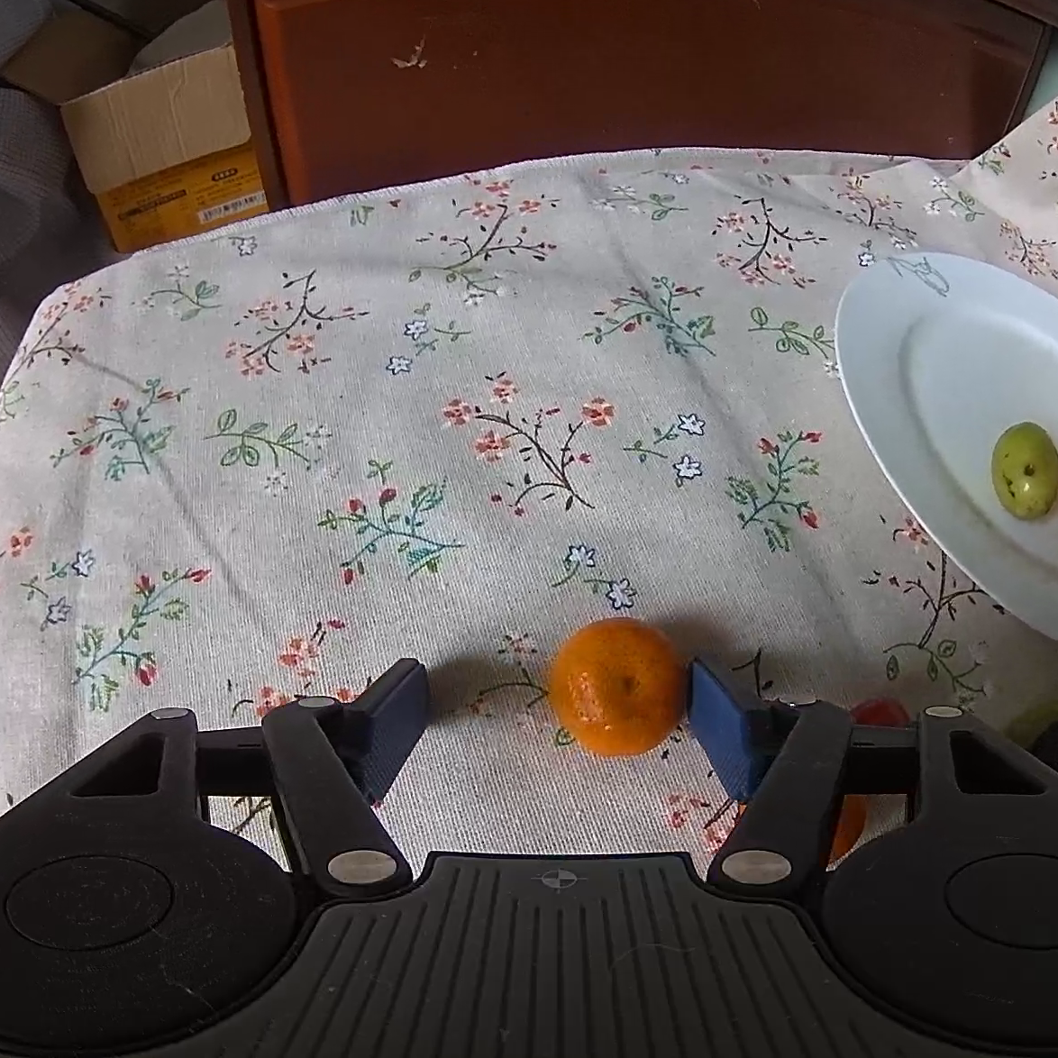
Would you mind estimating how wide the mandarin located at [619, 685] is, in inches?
Best guess: 1.3 in.
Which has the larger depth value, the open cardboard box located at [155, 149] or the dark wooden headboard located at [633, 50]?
The open cardboard box is further.
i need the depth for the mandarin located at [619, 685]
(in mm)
Roughly 147 mm from the viewpoint.
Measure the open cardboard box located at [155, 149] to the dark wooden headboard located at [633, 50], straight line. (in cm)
approx 29.4 cm
